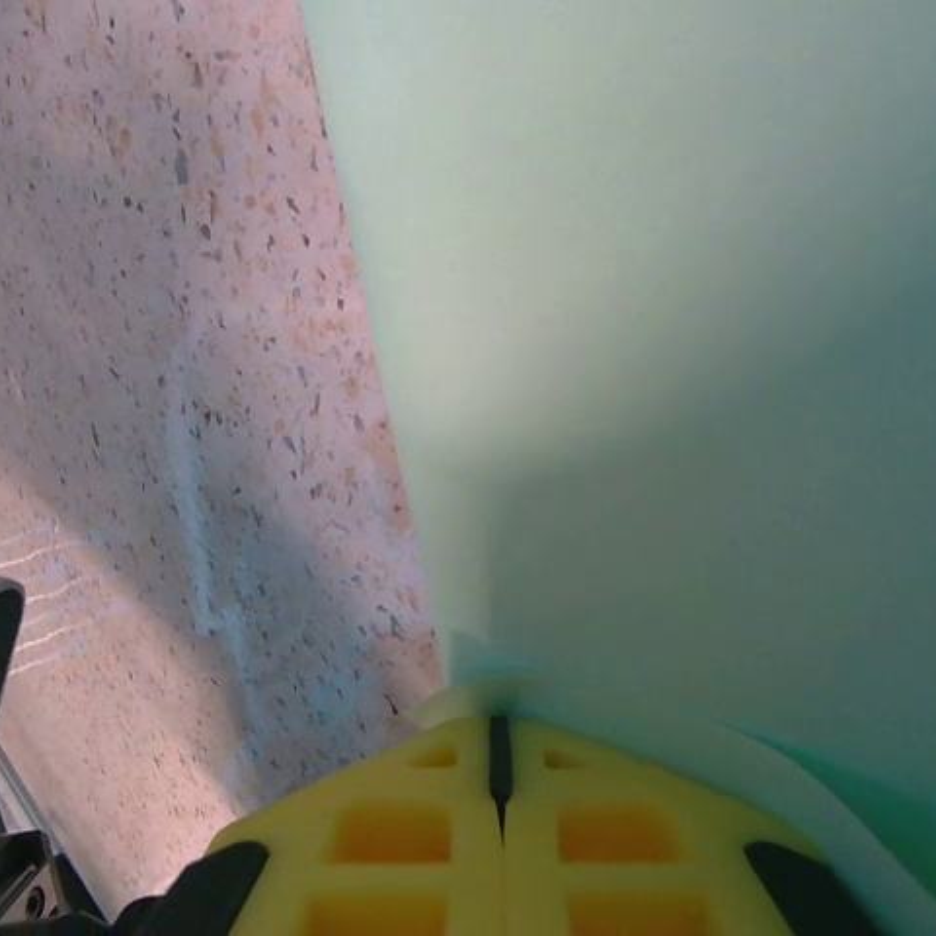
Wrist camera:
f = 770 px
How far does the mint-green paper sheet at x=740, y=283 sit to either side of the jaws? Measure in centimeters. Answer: Right 1.7 centimeters.
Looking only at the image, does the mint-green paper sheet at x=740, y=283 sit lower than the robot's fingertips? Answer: No.
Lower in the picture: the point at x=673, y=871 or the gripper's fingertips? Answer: The point at x=673, y=871.
